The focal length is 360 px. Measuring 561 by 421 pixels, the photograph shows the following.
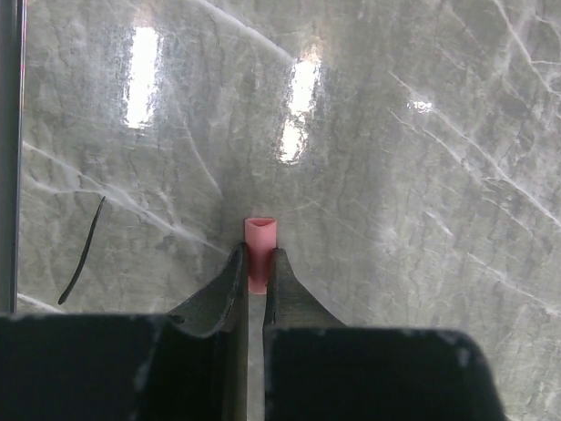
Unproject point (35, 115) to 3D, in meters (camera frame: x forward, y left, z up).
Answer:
(0.126, 0.087, 0.034)

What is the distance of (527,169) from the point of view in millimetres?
163

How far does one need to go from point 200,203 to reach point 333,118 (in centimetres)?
6.3

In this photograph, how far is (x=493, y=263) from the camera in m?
0.175

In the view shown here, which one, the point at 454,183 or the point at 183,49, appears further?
the point at 454,183

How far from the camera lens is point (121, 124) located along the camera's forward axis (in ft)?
0.430

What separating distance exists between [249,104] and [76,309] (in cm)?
11.2

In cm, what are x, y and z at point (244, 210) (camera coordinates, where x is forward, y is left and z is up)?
(14.8, 1.5, 0.0)

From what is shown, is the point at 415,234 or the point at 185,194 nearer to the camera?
the point at 185,194

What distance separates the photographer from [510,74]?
0.488 feet

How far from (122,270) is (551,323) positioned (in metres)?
0.221

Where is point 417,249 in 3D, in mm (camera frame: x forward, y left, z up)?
(166, -64, -18)

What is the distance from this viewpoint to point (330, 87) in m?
0.139

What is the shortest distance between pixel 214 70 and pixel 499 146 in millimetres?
126

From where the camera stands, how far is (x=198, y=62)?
0.129 m

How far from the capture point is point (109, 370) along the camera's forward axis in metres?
0.031

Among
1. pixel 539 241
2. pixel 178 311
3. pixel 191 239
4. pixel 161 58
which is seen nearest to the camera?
pixel 178 311

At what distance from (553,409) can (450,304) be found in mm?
112

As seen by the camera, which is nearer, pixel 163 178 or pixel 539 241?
pixel 163 178

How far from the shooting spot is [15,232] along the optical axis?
5.34 inches

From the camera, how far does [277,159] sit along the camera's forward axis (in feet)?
0.472

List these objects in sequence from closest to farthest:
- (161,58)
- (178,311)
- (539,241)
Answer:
1. (178,311)
2. (161,58)
3. (539,241)

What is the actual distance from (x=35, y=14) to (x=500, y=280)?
0.226 metres
